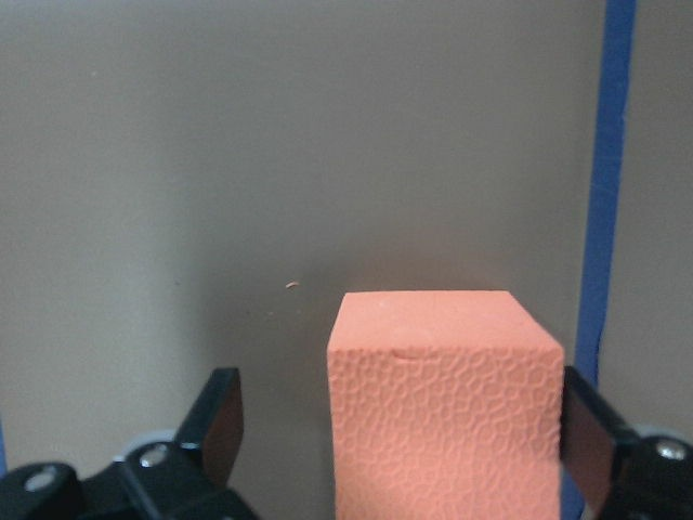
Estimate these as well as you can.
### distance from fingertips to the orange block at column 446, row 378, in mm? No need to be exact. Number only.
33

